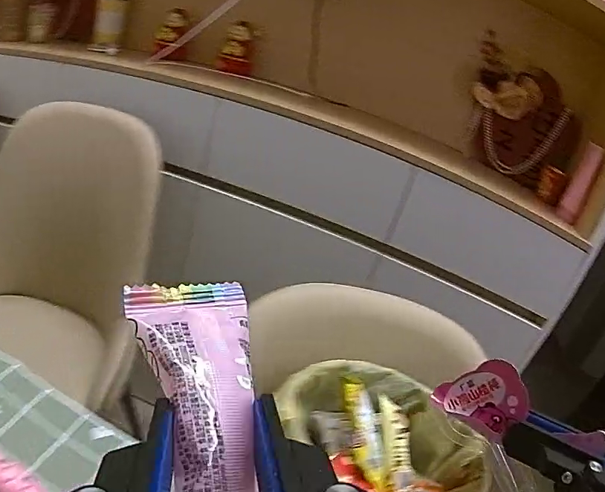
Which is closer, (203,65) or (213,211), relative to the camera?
(213,211)

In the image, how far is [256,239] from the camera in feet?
3.29

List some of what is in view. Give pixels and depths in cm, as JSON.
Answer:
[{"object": "pink wrapper", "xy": [215, 469], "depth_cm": 10.2}]

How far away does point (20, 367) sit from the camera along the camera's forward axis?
1.261 feet

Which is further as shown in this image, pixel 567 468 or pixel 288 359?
pixel 288 359

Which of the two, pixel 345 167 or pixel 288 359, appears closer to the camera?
pixel 288 359

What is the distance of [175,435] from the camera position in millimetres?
103

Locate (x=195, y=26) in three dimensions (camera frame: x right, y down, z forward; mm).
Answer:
(-259, -602, 1113)

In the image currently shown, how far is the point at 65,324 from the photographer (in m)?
0.91

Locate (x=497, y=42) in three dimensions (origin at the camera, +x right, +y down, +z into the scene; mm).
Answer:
(506, -510, 990)

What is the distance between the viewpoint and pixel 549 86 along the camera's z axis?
97.5 cm

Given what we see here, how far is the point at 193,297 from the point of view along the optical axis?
0.428 feet

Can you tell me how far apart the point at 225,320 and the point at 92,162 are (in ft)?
2.71

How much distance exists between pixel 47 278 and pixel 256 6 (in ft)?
2.81

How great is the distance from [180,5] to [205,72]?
26.4 centimetres

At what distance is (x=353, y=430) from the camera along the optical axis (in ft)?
1.31

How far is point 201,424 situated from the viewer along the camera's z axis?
0.11 m

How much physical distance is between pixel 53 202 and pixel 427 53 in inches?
37.01
